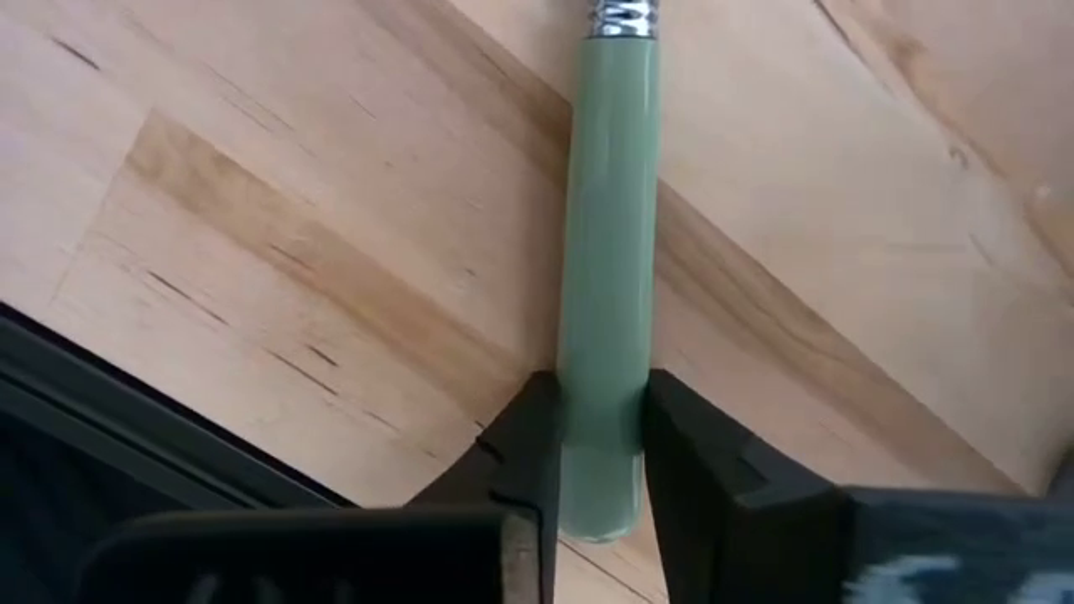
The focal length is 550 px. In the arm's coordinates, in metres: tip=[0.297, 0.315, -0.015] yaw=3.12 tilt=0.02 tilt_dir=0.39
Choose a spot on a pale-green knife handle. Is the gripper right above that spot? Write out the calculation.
Pale-green knife handle: at (606, 311)
Where the gripper would land: (599, 395)
Offset right in the image ≈ -0.002 m
Offset up in the image ≈ 0.025 m
Image right, in the arm's axes = (cos(yaw), sin(yaw)) = (cos(3.12), sin(3.12)) = (-1.000, 0.022)
Image up, in the arm's axes = (-sin(yaw), cos(yaw)) = (-0.022, -1.000)
Move = offset right × image right + offset up × image up = -0.002 × (-1.000, 0.022) + 0.025 × (-0.022, -1.000) = (0.001, -0.025) m
Target = tip + move = (0.297, 0.315) + (0.001, -0.025) = (0.298, 0.290) m
Distance to move = √(0.001² + (-0.025)²) = 0.025 m
Lined up (within 0.02 m)? 0.025 ≥ 0.02, so no
